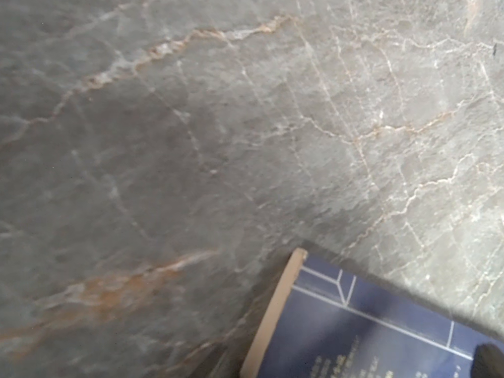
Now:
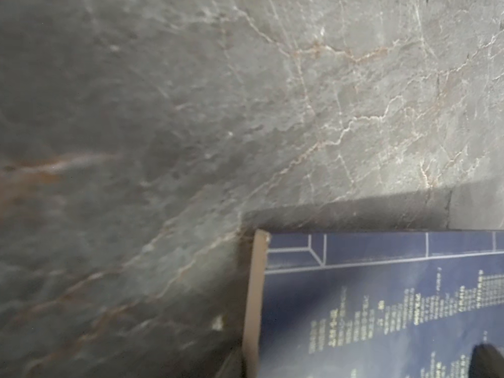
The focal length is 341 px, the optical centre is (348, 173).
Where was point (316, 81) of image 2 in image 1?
[378, 159]
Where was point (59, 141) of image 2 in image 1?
[179, 246]
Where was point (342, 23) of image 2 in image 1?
[400, 102]
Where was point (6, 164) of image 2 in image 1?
[148, 267]
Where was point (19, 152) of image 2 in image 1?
[155, 258]
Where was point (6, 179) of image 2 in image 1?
[148, 277]
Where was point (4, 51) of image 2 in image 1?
[146, 190]
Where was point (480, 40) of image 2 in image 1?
out of view
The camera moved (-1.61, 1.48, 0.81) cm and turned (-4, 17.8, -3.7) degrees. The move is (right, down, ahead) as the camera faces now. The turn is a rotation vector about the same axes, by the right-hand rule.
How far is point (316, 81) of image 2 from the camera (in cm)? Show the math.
Match in image 1: (378, 159)
Lens distortion: small, but non-square pixels can throw off triangulation
Depth by eye ≈ 11.3 cm
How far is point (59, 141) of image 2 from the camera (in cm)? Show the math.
Match in image 1: (179, 246)
Lens distortion: small
Corrected for the turn = (179, 246) rotated by (4, -17.8, 3.7) degrees = (15, 219)
Shift in y = 219 - 141 = 78 px
Pixels from centre = 219 - 173 = 46 px
Depth = (focal length * move down - pixels from centre * move ahead) / shift = (341 * 1.48 - 46 * 0.81) / 78 = (504.68 - 37.26) / 78 = 467.42 / 78 = 6.0 cm
